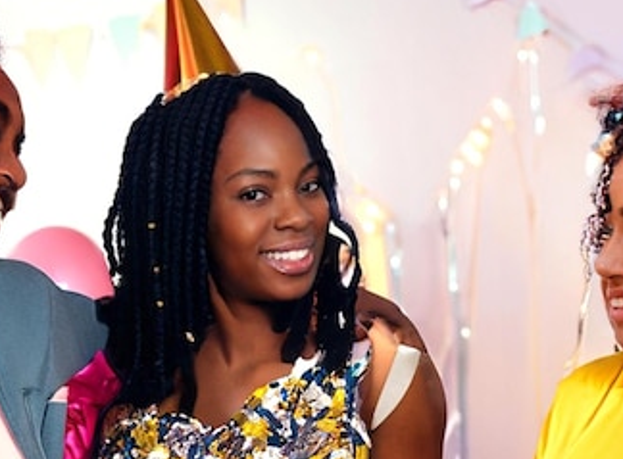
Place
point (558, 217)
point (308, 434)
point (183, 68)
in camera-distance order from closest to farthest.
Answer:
1. point (308, 434)
2. point (183, 68)
3. point (558, 217)

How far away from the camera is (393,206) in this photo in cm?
377

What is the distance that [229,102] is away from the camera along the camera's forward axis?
2024 millimetres

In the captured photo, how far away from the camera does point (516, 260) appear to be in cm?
367

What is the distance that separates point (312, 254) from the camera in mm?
1920

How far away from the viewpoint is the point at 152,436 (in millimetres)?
1893

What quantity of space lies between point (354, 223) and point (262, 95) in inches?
69.3

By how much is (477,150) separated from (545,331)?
474 millimetres

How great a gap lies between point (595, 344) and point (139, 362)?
184cm

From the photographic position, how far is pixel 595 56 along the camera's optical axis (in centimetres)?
357

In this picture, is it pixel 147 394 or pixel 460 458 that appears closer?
pixel 147 394

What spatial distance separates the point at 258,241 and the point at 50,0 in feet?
7.86

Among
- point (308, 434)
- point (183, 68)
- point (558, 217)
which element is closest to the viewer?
point (308, 434)

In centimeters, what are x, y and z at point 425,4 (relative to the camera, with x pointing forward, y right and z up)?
(377, 29, 56)

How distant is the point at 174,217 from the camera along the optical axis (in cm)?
200

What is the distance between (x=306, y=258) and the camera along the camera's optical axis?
191cm

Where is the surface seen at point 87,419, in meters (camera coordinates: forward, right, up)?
(1.94, -0.29, -0.25)

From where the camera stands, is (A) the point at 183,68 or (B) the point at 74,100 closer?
(A) the point at 183,68

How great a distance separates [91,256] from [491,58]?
126 centimetres

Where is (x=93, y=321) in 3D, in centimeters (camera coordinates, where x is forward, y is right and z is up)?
(210, -31, -13)

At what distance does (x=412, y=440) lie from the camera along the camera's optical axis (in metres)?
1.94

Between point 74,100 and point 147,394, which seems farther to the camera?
point 74,100

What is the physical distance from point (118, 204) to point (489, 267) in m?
1.73
